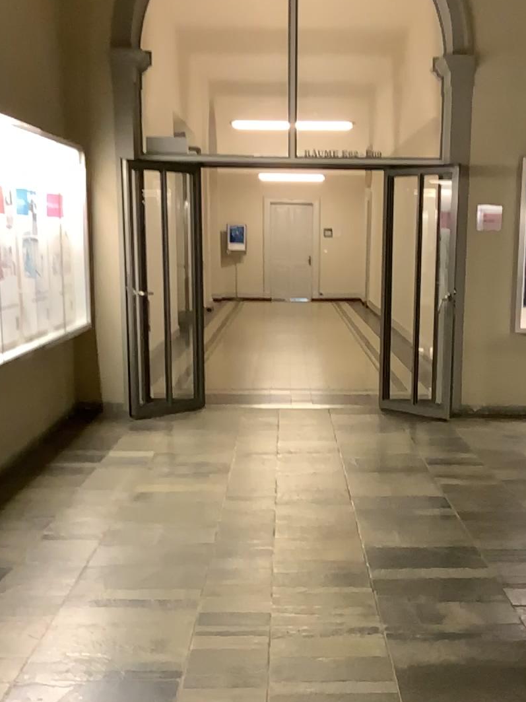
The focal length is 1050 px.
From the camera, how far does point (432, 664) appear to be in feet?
12.3

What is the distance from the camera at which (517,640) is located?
156 inches

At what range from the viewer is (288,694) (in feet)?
11.6

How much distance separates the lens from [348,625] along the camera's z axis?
4164 millimetres
